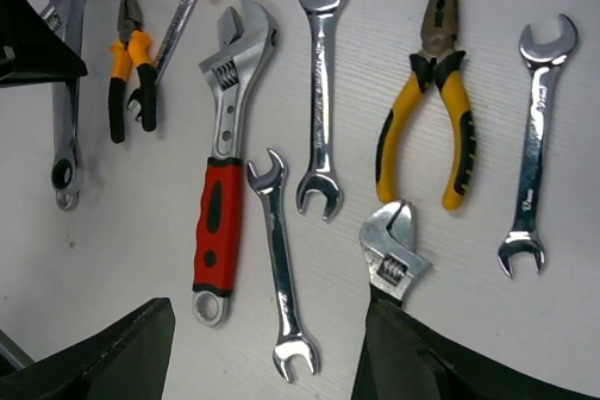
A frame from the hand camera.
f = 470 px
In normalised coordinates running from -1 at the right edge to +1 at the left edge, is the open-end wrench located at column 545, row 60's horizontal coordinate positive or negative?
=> Negative
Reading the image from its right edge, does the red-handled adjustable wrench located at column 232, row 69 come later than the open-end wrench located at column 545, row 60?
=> Yes
